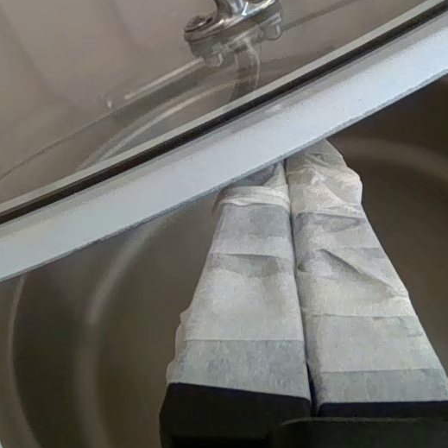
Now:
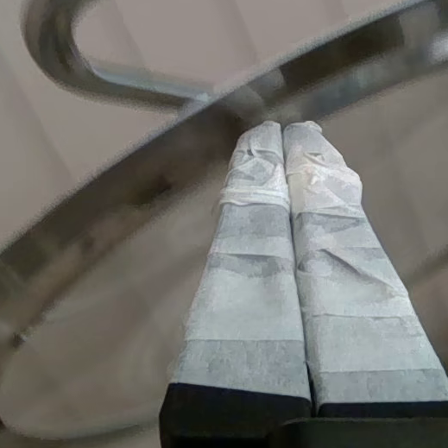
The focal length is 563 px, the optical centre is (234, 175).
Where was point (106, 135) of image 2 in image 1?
out of view
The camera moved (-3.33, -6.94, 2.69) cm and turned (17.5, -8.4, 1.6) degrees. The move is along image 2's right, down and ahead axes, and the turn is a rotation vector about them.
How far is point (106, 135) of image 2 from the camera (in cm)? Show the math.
Same point in image 1: out of view, so can't triangulate
Depth ≈ 33.8 cm
